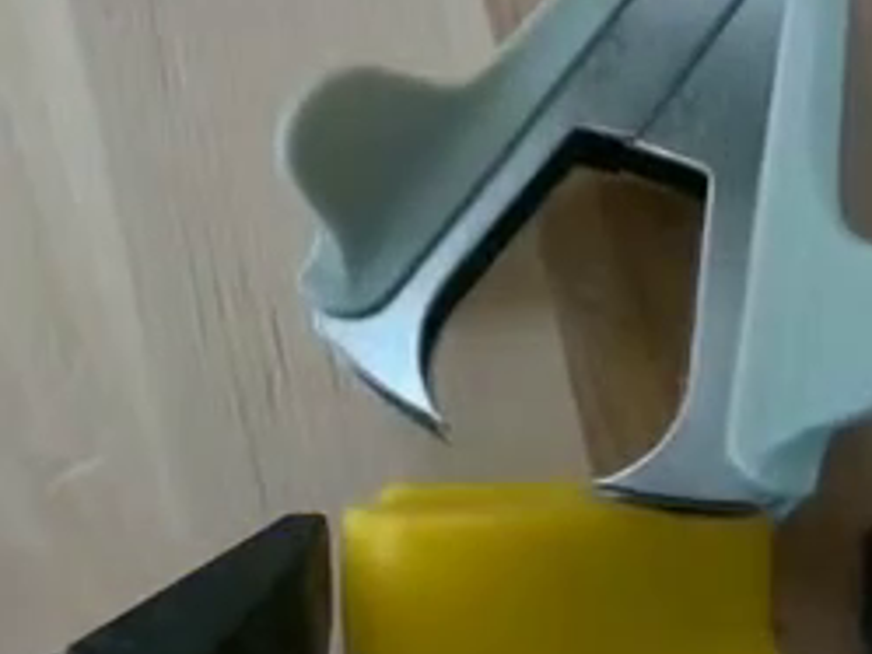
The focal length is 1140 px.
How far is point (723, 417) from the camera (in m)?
0.085
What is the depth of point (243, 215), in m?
0.116
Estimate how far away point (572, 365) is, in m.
0.109
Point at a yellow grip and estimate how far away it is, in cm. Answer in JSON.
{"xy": [544, 599], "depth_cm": 9.0}
